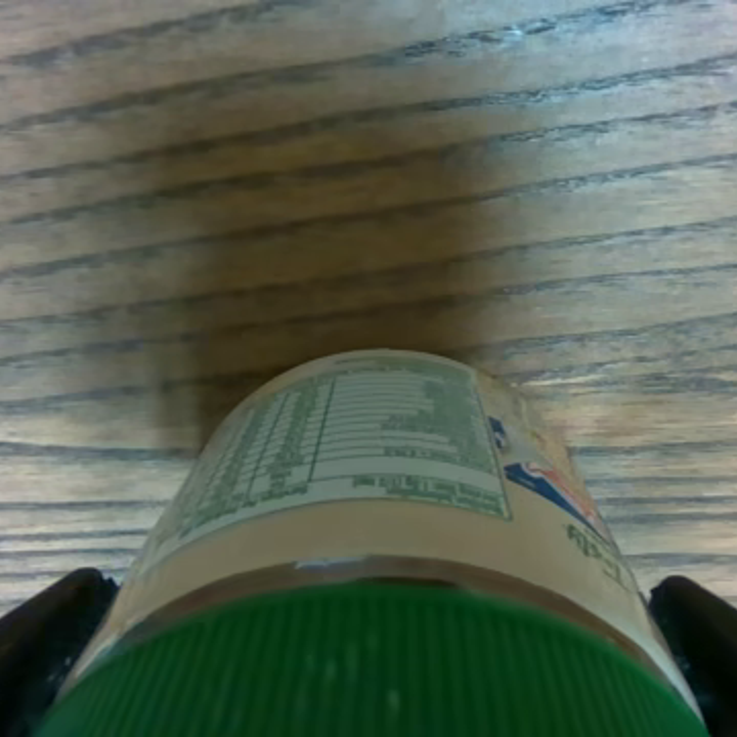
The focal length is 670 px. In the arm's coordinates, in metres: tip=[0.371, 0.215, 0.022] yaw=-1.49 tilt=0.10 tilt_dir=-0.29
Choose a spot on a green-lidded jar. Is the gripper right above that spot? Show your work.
Green-lidded jar: at (379, 586)
Going straight down, the gripper lands at: (394, 509)
Gap right in the picture ≈ -0.003 m
Gap up in the picture ≈ 0.026 m (as if seen from straight overhead; perspective puts the point's pixel below the landing spot)
Picture right, in the arm's axes = (cos(yaw), sin(yaw)) = (cos(-1.49), sin(-1.49)) = (0.081, -0.997)
Picture up, in the arm's axes = (-sin(yaw), cos(yaw)) = (0.997, 0.081)
Move = gap right × picture right + gap up × picture up = -0.003 × (0.081, -0.997) + 0.026 × (0.997, 0.081) = (0.026, 0.005) m
Goal = tip + move = (0.371, 0.215) + (0.026, 0.005) = (0.397, 0.220) m
Length of the move = √(0.026² + 0.005²) = 0.026 m
Lined up (within 0.02 m)? 0.026 ≥ 0.02, so no
